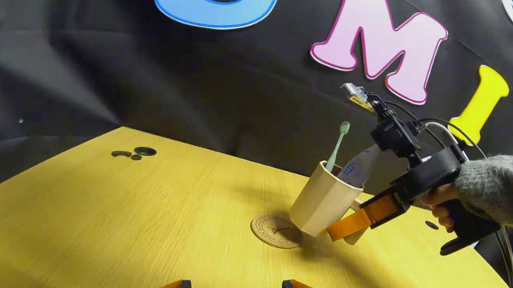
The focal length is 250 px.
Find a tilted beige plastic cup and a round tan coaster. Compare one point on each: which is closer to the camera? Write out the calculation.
Tilted beige plastic cup: at (323, 200), depth ≈ 33.3 cm
Round tan coaster: at (276, 231), depth ≈ 39.9 cm
Compare the depths: 33.3 < 39.9
Closer to the camera: tilted beige plastic cup
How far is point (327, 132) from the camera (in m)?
0.61
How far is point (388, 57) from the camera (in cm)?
47.4
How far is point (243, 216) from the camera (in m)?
0.42
